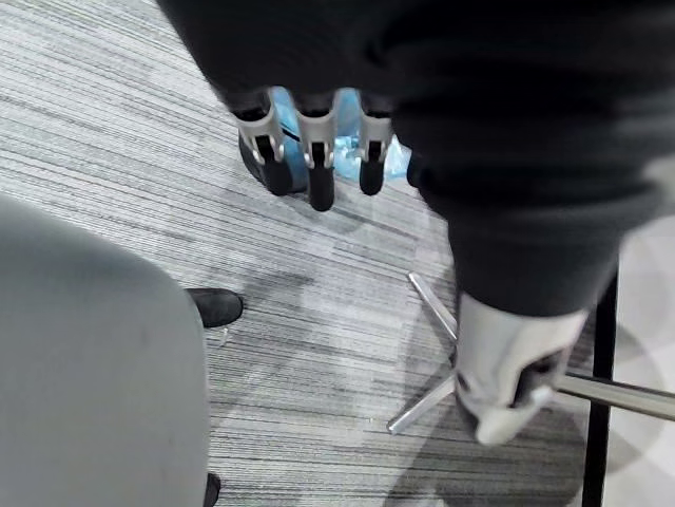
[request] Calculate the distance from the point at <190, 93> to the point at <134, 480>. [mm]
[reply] 613 millimetres
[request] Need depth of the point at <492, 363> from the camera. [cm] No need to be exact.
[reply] 6 centimetres
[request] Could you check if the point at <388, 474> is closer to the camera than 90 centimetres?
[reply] yes
